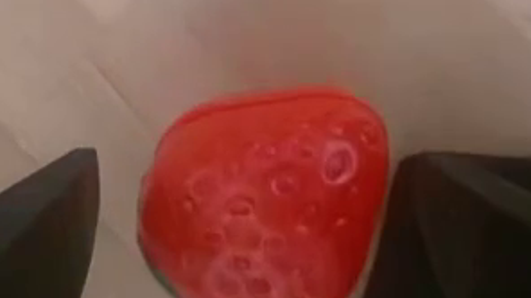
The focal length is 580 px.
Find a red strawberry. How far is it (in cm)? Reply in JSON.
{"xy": [262, 209], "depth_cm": 9.5}
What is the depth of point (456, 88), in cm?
12.8
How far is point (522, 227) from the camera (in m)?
0.078
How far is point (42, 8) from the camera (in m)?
0.136
